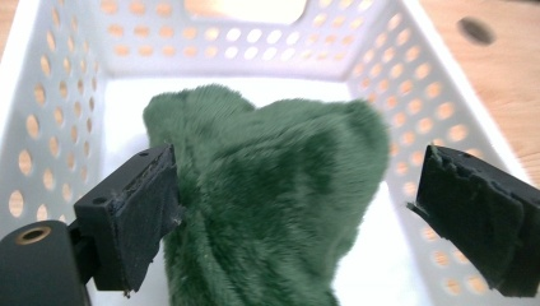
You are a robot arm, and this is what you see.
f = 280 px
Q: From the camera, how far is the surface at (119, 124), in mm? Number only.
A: 183
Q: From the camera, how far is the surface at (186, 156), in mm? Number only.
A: 117
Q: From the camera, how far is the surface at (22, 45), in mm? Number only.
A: 103
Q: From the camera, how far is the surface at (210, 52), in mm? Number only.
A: 200
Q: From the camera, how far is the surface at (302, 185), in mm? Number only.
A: 109
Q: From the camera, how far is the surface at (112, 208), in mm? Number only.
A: 61
